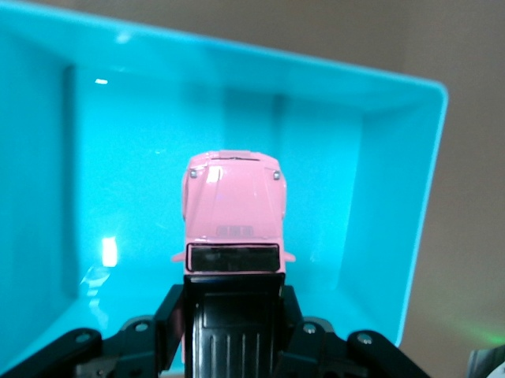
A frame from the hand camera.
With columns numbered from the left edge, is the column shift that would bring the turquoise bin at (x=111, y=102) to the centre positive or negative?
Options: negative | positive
positive

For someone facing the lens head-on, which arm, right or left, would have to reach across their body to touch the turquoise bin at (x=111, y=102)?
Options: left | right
left

